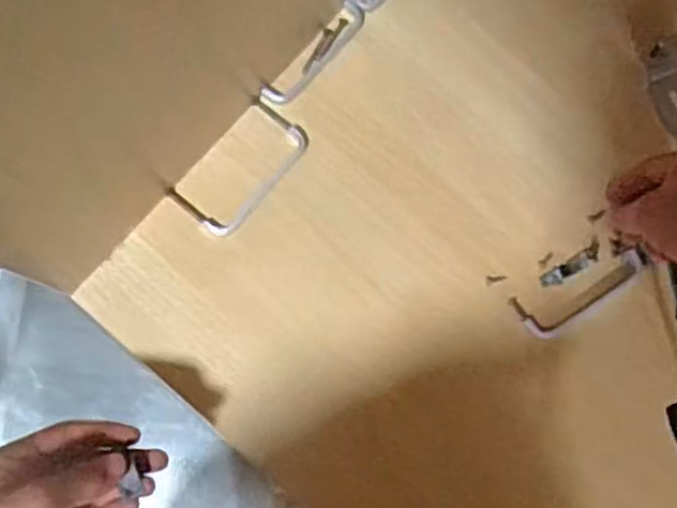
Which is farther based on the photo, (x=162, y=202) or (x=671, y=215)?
(x=162, y=202)

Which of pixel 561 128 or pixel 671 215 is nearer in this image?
pixel 671 215

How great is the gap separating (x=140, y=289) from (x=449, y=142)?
258mm

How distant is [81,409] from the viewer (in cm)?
124.7

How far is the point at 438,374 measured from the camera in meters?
0.575

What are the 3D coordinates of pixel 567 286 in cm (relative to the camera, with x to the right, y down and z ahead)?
(17.0, 2.4, 58.5)

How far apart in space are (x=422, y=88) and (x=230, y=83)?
0.484 feet

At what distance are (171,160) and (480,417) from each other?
0.295m

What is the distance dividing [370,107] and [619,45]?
0.203 m

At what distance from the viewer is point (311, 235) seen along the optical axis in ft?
1.897

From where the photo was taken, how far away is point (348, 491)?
563 mm

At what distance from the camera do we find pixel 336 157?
592 mm

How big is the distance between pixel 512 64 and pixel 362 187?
0.515 ft

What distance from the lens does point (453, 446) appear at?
0.569 m

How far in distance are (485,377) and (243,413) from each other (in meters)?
0.179

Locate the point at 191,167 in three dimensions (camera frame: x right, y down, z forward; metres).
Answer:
(-0.110, -0.064, 0.585)

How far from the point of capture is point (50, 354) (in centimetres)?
125.5

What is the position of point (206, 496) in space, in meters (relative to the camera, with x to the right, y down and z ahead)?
(-0.208, 0.382, 1.220)

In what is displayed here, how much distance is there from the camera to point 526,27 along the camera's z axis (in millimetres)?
625

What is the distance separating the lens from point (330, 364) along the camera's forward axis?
1.873ft
